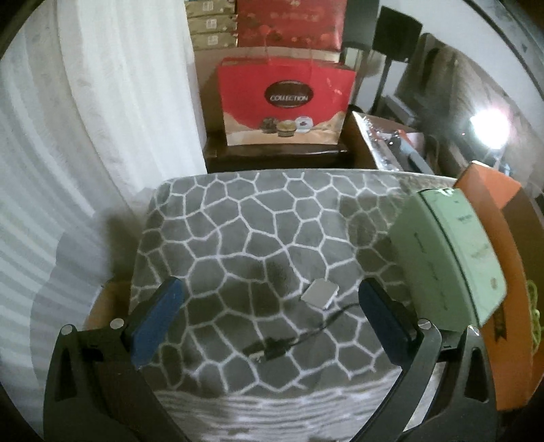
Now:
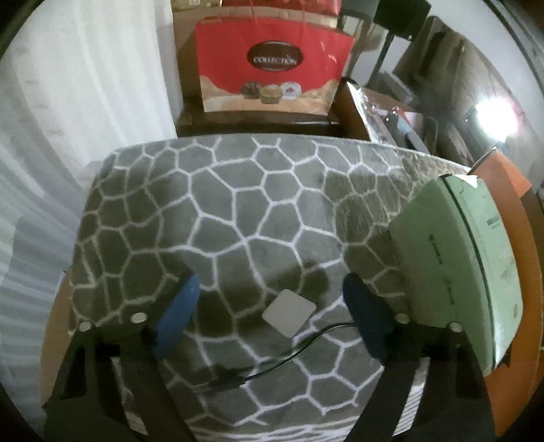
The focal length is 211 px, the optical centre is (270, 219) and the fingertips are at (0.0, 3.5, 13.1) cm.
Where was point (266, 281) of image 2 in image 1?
[302, 274]
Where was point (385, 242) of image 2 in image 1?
[386, 244]
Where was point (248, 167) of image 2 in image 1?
[282, 195]
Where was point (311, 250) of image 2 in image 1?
[332, 252]
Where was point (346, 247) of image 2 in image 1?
[357, 249]
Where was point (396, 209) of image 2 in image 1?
[394, 220]
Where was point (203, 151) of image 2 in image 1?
[246, 183]
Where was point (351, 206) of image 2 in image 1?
[359, 220]
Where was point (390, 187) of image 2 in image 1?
[389, 204]
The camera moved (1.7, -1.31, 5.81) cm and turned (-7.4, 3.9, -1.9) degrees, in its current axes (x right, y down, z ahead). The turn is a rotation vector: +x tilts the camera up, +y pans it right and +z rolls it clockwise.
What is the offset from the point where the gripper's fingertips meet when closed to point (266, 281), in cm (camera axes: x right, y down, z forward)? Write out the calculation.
Match in image 1: (302, 274)
Lens distortion: small
With the camera's turn undone = (302, 274) rotated by (7.4, -3.9, 1.9) degrees = (285, 246)
Shift in y = 246 - 281 = -35 px
Pixels from centre = 246 - 219 = 27 px
Depth = (focal length × move down - pixels from centre × move ahead) / shift = (211 × (-1.31) - 27 × 5.81) / (-35) = (-276.41 - 156.87) / (-35) = -433.28 / (-35) = 12.4 cm
Right of the camera ≈ -0.2 cm
Down from the camera ≈ 3.8 cm
Offset = (right, down, depth) - fingertips = (-0.2, 3.8, 12.4) - (0.0, 3.5, 13.1) = (-0.2, 0.3, -0.7) cm
Would the fingertips close on that exact spot? yes
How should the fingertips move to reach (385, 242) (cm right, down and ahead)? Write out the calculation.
Match in image 1: (386, 244)
Lens distortion: too large to triangulate
Estimated depth ≈ 14.9 cm
Right of the camera ≈ 9.2 cm
Down from the camera ≈ 1.8 cm
Offset = (right, down, depth) - fingertips = (9.2, 1.8, 14.9) - (0.0, 3.5, 13.1) = (9.2, -1.7, 1.8) cm
Would the fingertips close on that exact spot? no
